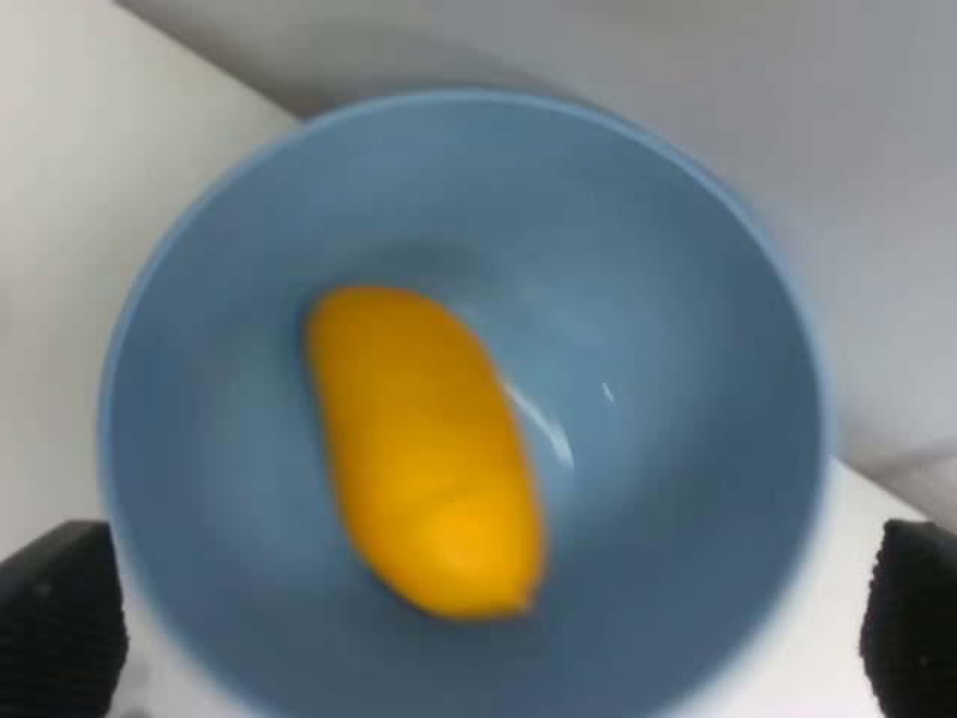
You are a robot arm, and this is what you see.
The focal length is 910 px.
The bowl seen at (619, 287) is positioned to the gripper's right.
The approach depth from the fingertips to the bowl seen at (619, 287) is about 0.19 metres.
